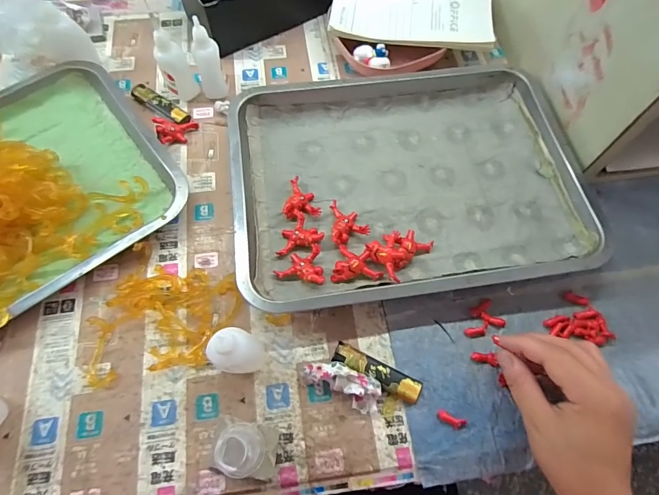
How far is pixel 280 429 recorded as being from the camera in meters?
0.326

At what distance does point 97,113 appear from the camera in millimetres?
454

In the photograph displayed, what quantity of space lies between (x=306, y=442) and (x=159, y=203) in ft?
0.894

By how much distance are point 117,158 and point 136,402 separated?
0.254m

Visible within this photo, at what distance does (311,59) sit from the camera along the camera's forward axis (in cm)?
50.0

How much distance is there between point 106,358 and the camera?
34.6 centimetres

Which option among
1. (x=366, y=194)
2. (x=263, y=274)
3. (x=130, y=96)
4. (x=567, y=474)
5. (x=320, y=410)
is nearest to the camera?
(x=567, y=474)

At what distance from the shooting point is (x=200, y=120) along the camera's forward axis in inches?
17.89

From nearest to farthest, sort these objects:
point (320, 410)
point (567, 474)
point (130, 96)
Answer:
point (567, 474), point (320, 410), point (130, 96)

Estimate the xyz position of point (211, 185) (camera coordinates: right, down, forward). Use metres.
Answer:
(-0.127, -0.066, 0.421)

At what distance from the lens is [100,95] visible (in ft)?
1.503

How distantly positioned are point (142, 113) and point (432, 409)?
439 millimetres

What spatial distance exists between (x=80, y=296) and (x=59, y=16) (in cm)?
31.4

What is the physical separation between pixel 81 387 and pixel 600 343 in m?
0.460

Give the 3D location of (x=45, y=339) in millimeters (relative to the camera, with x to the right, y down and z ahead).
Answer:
(-255, 82, 354)

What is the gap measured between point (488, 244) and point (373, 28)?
0.292m

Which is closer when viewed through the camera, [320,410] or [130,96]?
[320,410]

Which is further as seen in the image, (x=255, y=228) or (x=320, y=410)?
(x=255, y=228)

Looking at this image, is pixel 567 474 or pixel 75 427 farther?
pixel 75 427

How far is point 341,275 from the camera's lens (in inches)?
14.48

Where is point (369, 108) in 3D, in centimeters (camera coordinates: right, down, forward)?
(4.7, -16.2, 45.7)

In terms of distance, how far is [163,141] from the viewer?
427 mm

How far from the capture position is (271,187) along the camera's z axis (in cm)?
41.6
